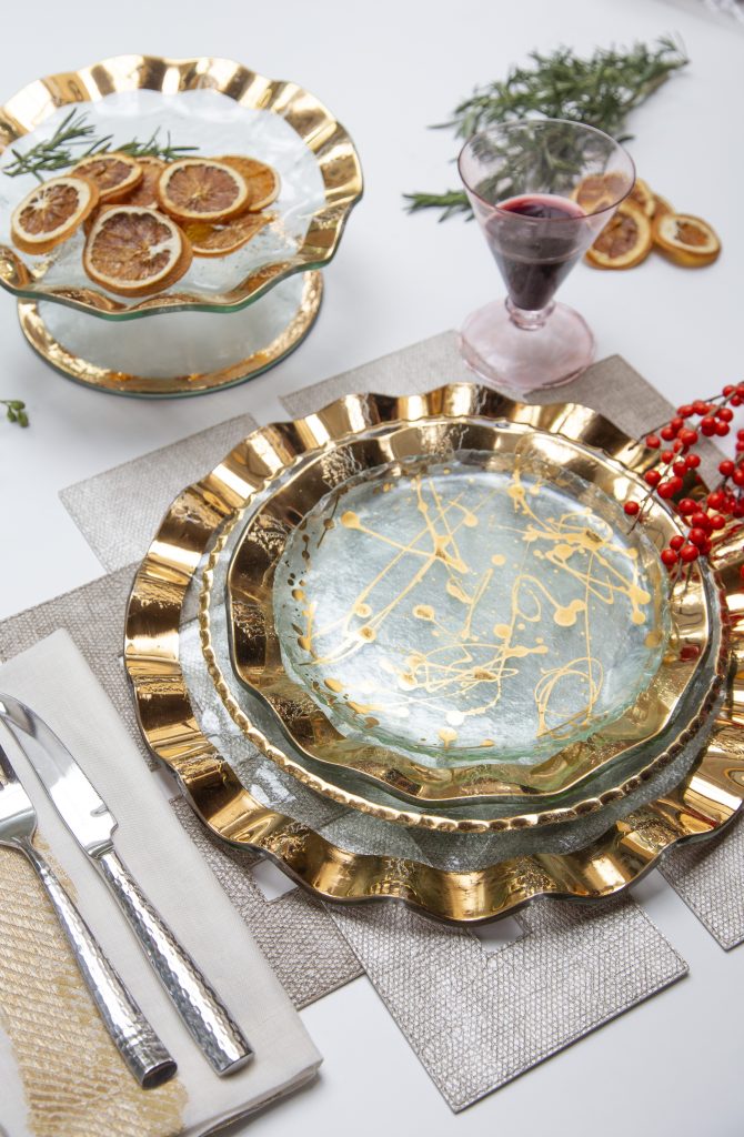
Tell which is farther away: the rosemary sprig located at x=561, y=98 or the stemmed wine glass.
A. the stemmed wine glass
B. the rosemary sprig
B
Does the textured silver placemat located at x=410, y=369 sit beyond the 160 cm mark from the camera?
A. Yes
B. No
B
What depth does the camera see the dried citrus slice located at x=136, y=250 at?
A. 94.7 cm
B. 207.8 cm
A
